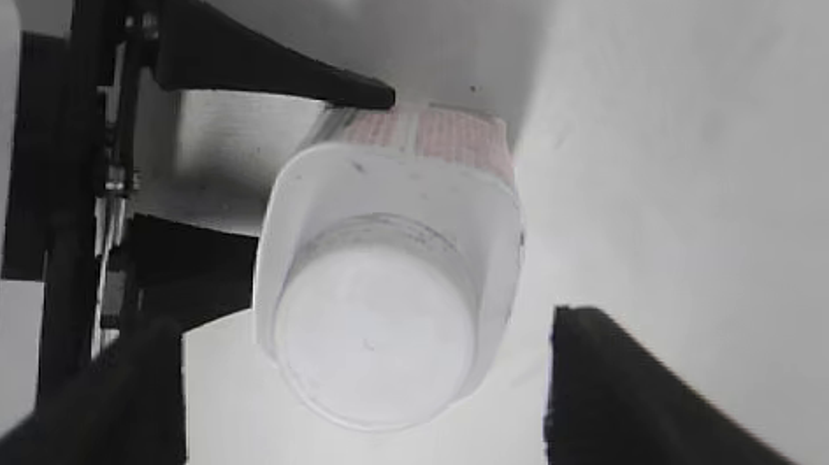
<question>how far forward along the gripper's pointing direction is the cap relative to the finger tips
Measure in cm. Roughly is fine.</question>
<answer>That'd be 4 centimeters.</answer>
